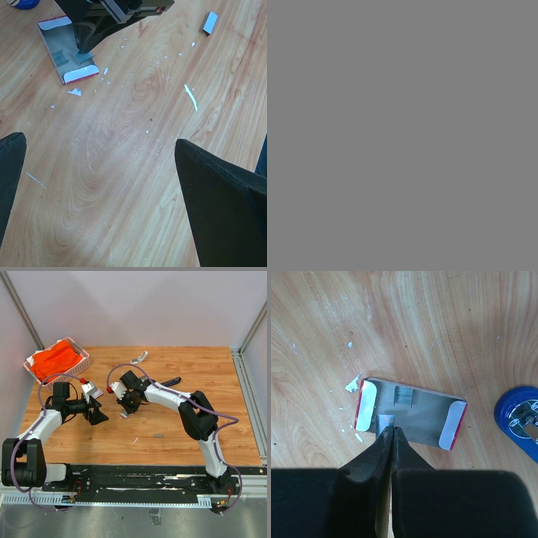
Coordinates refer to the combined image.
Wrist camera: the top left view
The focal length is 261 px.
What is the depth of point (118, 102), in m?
0.278
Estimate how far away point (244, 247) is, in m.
0.076
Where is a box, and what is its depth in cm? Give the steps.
Pixel: (68, 54)
Edge pixels: (54, 19), (81, 78)
Span in the image = √((81 − 54)² + (78 − 19)²) = 65 px
Real span ≈ 6.9 cm
Depth = focal length × real span ÷ span in the image = 261 × 6.9 ÷ 65 = 27.7 cm
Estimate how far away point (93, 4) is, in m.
0.143
